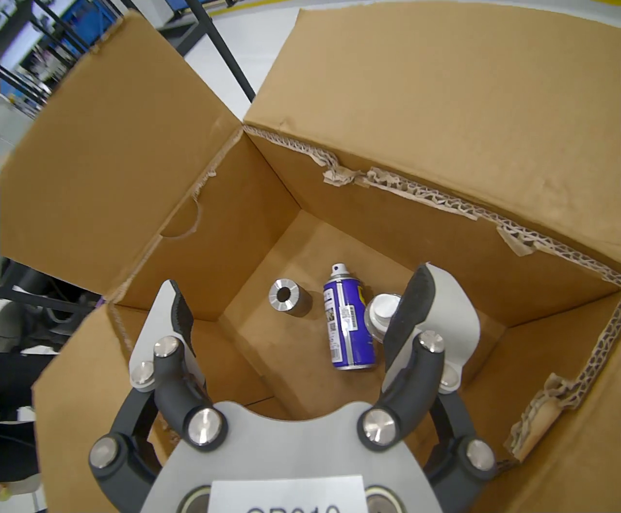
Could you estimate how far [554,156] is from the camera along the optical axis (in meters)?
0.106

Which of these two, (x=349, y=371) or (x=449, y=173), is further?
(x=349, y=371)

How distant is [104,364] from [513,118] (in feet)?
1.067

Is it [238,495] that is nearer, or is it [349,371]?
[238,495]

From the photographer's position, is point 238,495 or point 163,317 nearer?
point 238,495

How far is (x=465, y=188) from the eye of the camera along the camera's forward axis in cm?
12.4

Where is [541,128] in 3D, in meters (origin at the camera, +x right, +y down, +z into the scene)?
(0.120, -0.065, 0.110)

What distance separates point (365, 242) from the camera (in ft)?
0.978

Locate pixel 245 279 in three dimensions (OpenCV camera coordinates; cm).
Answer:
(-9.1, 3.8, 35.3)

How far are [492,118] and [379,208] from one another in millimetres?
93

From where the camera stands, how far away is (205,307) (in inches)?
12.68

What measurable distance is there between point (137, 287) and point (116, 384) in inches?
3.90

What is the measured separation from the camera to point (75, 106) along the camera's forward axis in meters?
0.164

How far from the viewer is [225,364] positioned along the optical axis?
0.267m

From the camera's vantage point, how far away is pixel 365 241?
0.292 meters

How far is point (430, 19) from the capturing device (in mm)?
149

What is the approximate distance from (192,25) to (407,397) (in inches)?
29.99
